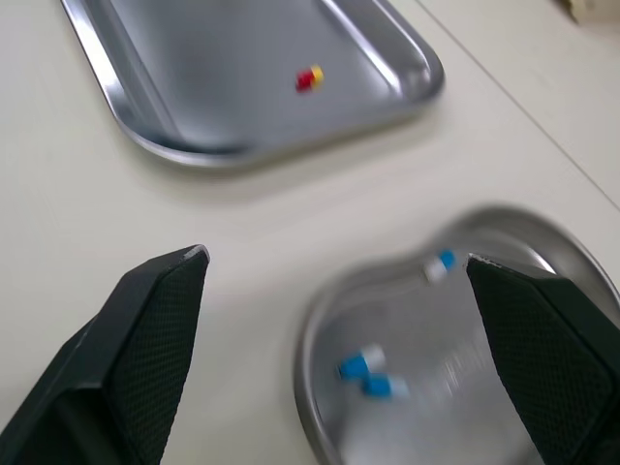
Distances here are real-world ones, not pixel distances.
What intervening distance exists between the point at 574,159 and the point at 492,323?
9.45 inches

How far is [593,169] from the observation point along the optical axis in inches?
10.48

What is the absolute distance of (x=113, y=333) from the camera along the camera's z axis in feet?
0.197

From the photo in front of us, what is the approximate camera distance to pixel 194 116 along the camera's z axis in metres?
0.205

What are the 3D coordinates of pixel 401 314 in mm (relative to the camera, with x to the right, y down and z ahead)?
(42, 36, 177)

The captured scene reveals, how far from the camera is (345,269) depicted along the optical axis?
181mm

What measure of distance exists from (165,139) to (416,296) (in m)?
0.143

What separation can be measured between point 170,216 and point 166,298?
0.366 feet

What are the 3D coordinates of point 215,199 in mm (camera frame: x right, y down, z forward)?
(-47, -18, 184)

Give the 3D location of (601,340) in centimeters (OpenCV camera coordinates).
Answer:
(4.7, 1.7, 6.1)

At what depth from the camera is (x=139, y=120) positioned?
0.571 ft

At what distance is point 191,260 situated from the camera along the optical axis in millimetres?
87

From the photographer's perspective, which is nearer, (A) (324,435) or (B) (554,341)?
(B) (554,341)

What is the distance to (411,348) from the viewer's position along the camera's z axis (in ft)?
0.564

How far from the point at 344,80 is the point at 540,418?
0.222 m

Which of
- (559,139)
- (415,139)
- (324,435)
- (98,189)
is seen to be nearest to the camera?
(324,435)

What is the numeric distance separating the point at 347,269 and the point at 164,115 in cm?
12.6

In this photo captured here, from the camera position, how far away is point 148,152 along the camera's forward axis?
0.621 feet

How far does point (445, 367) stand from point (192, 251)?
133 mm

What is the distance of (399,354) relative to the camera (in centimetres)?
16.9

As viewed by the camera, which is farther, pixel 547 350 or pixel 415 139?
pixel 415 139

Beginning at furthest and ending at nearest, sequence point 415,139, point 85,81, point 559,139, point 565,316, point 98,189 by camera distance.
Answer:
point 559,139 > point 415,139 > point 85,81 > point 98,189 > point 565,316

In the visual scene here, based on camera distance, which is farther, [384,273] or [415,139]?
[415,139]
